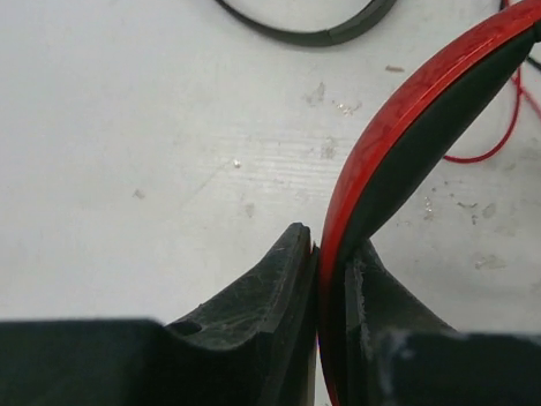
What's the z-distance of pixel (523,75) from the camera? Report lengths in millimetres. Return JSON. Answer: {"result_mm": 303}
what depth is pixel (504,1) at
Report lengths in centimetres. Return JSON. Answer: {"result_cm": 30.5}
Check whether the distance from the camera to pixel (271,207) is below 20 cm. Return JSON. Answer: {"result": false}
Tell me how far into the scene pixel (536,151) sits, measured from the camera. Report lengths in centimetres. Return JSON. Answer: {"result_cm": 29.9}
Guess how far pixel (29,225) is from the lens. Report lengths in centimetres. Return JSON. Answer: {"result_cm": 37.9}
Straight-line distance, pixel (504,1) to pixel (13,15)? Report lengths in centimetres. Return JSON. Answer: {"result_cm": 35.1}
